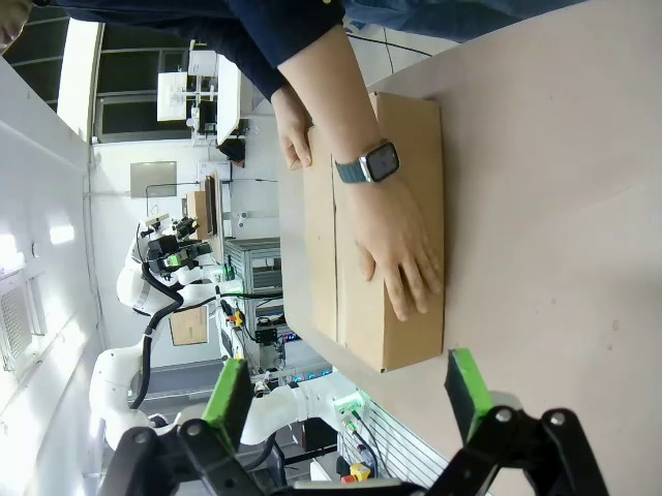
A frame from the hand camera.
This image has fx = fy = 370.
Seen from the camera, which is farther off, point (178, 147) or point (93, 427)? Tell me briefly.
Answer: That's point (178, 147).
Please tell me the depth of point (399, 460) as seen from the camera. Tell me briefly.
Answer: Maybe 0.87 meters.
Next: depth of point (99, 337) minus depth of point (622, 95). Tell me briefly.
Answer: 4.47 meters farther.
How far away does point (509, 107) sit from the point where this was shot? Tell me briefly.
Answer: Looks like 0.36 meters.
